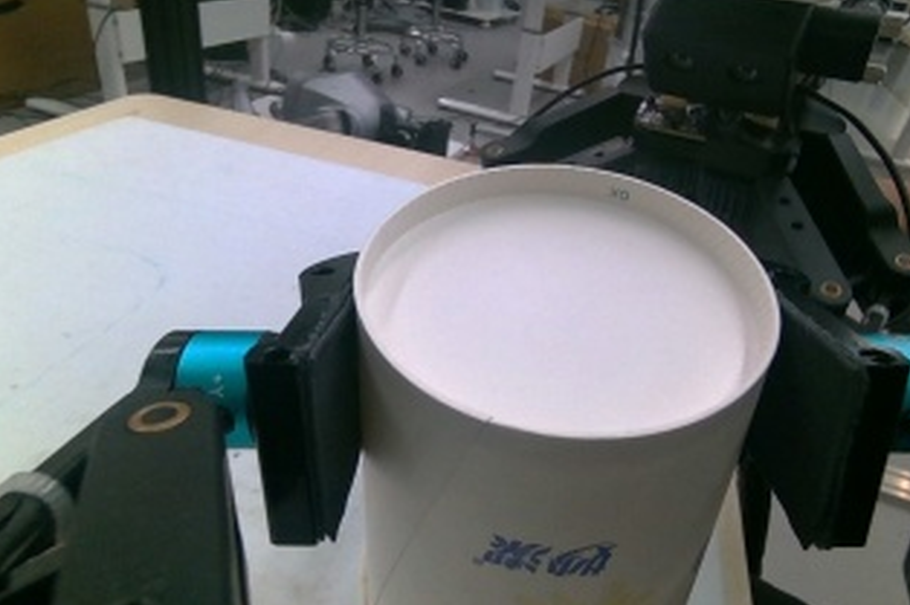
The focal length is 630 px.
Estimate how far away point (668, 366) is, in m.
0.08
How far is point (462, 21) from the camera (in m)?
4.35
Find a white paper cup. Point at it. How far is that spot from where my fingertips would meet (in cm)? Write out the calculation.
Where the fingertips would meet: pixel (548, 326), depth ~ 11.2 cm
White paper cup: pixel (569, 314), depth ~ 8.4 cm
Forward = object depth - fingertip depth = 8.4 - 11.2 = -2.8 cm
Right of the fingertips ~ 0.0 cm
Down from the fingertips ~ -0.3 cm
Total distance = sqrt(forward**2 + right**2 + down**2) = sqrt((-2.8)**2 + 0.0**2 + (-0.3)**2) = 2.8 cm
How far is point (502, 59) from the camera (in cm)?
379.1
